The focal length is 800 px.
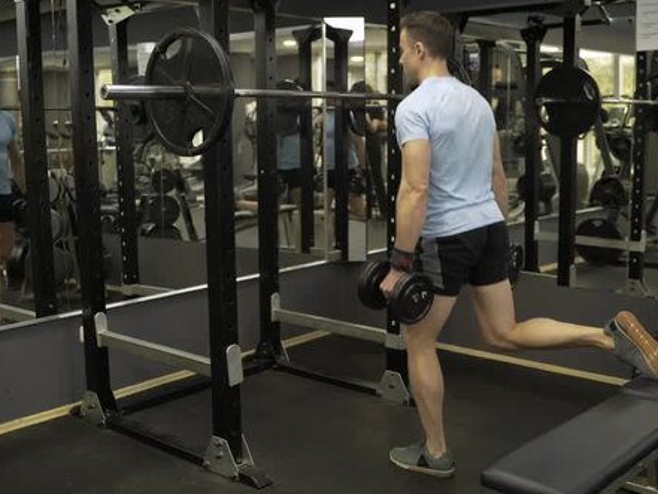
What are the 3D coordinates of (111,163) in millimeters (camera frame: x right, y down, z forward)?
(-1176, -451, 4316)

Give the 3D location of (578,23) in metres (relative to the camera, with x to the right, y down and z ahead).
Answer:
(1.23, -1.10, 3.98)

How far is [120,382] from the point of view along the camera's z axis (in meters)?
3.49

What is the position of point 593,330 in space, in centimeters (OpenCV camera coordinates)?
(82, 26, 251)

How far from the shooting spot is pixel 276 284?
12.7 ft

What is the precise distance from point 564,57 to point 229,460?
263cm

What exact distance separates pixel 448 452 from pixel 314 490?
47cm

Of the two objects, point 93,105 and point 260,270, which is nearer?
point 93,105

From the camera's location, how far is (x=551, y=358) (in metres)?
3.77

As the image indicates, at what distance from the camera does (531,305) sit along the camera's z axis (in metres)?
3.84

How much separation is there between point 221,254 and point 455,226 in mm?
759

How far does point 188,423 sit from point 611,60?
2.70 m

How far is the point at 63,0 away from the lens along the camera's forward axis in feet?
10.8

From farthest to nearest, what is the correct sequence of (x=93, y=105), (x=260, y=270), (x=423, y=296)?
1. (x=260, y=270)
2. (x=93, y=105)
3. (x=423, y=296)

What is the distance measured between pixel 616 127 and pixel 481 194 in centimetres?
226

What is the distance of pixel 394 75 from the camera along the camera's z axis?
10.4 ft

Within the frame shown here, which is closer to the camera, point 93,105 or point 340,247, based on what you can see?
point 93,105

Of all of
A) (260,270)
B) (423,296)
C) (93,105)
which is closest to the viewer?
(423,296)

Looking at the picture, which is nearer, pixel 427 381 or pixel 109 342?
pixel 427 381

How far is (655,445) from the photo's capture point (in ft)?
6.14

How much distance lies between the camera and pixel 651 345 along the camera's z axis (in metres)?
2.33

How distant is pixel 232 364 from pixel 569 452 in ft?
4.05

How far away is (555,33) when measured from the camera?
4.30 metres
